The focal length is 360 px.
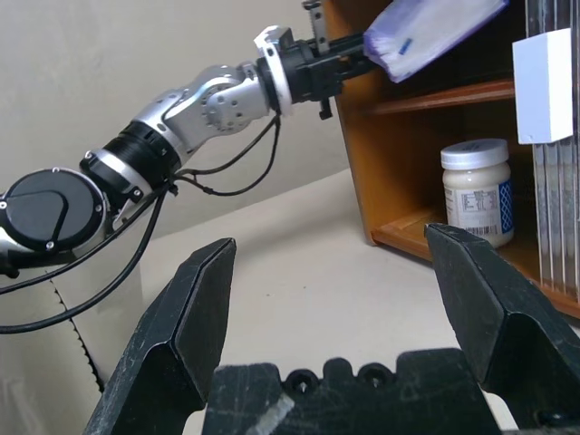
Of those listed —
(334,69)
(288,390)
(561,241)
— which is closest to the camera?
(288,390)

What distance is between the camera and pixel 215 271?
3.55 inches

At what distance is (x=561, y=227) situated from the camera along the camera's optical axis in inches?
9.40

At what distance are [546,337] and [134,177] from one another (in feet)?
1.015

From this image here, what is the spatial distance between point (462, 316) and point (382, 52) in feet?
0.898

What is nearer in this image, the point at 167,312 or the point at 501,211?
the point at 167,312

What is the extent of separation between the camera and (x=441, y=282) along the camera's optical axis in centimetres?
10.1

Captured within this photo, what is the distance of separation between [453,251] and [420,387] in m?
0.042

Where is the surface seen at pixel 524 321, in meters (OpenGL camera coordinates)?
(0.044, -0.020, -0.065)

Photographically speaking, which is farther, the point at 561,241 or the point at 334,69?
the point at 334,69

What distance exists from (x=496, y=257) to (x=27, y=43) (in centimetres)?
102.9

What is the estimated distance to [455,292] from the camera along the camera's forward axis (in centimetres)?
8.9

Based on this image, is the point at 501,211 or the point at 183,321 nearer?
the point at 183,321

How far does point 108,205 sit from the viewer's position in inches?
11.83

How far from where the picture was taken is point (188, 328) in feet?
0.233

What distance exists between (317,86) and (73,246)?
25.1 centimetres

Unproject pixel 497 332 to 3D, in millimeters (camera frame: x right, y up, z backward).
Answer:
(40, -22, -68)

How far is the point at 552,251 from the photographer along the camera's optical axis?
24.9cm

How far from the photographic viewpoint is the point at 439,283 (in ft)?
0.338

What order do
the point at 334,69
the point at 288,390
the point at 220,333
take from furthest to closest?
the point at 334,69, the point at 220,333, the point at 288,390

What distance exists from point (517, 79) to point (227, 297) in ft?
0.707

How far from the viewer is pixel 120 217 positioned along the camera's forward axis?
1.018ft

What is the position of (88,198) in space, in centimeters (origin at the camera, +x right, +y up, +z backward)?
(-16.2, 1.4, -28.3)
